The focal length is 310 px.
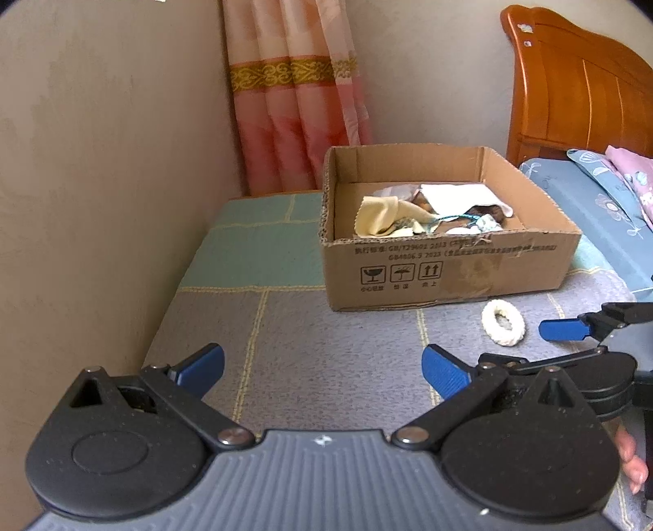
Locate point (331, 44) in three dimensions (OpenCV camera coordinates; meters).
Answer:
(0.018, -0.505, 0.530)

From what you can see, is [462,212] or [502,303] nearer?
[502,303]

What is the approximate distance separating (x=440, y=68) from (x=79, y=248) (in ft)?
3.749

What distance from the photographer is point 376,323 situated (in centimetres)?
26.0

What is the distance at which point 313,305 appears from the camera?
283mm

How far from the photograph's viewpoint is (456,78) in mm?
858

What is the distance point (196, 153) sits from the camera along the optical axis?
0.430 metres

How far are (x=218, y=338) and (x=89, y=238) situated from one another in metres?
0.149

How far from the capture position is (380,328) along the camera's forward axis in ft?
0.837

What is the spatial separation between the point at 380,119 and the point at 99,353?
1070 millimetres

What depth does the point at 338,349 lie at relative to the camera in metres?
0.244

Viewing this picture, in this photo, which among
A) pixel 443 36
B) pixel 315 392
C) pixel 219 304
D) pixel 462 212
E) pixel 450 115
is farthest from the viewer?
pixel 450 115

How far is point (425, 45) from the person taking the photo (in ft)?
2.589

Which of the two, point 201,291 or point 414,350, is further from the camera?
point 201,291

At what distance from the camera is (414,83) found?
2.915 feet

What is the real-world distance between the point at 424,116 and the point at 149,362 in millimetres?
1114

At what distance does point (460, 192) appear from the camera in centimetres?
37.9

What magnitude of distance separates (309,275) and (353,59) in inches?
26.17

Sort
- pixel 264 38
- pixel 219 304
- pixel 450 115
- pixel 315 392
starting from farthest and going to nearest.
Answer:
1. pixel 450 115
2. pixel 264 38
3. pixel 219 304
4. pixel 315 392

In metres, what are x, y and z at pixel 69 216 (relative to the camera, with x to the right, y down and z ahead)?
(-0.202, -0.046, 0.175)

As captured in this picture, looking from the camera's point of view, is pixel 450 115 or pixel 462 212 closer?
pixel 462 212

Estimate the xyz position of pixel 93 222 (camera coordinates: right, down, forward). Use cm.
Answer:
(-20.0, -4.5, 20.6)

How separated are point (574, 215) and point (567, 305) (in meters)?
0.630
